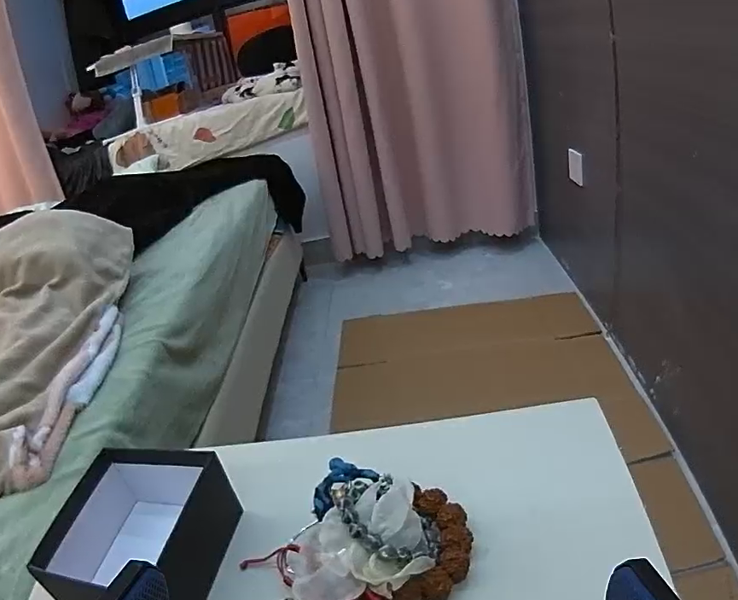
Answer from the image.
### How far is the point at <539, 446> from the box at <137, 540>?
approx. 28.8 centimetres

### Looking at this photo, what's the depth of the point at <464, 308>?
approx. 138.9 centimetres

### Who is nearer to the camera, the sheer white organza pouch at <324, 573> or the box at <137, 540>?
the sheer white organza pouch

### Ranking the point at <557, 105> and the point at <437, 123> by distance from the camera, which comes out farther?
the point at <437, 123>

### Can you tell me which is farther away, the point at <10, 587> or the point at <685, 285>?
the point at <685, 285>

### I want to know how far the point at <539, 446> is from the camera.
approx. 33.0 centimetres

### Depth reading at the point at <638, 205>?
approx. 91.4 centimetres

